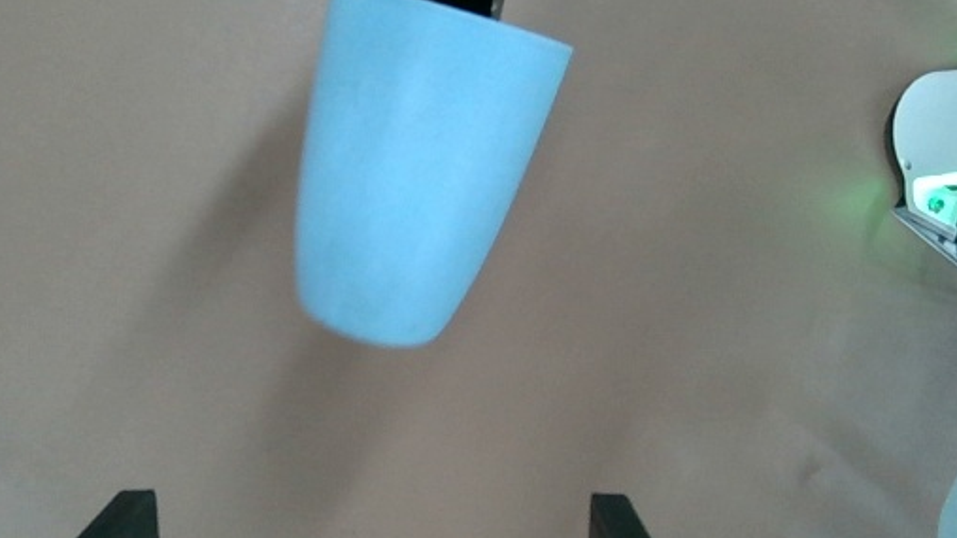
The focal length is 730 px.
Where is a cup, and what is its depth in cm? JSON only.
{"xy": [433, 93], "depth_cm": 27.9}
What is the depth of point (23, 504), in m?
0.552
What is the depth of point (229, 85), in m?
0.609
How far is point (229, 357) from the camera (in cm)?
59.3
